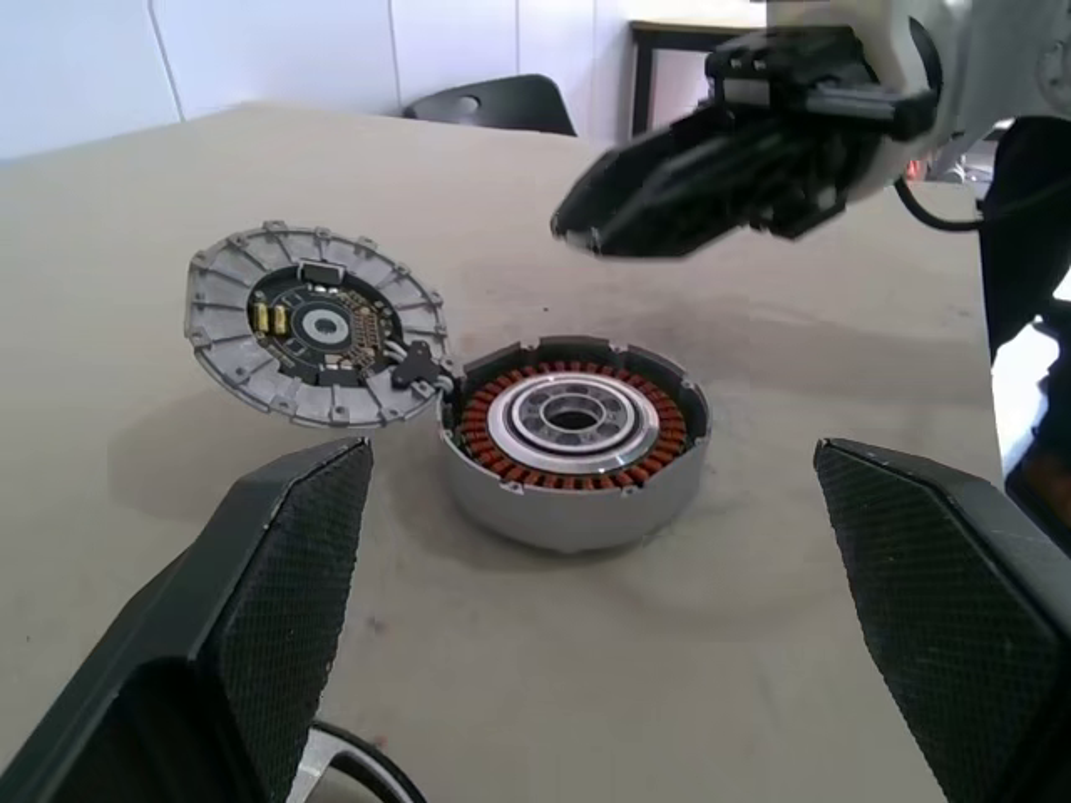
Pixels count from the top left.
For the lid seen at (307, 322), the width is 8.6 centimetres.
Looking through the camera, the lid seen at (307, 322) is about 22.8 centimetres away.
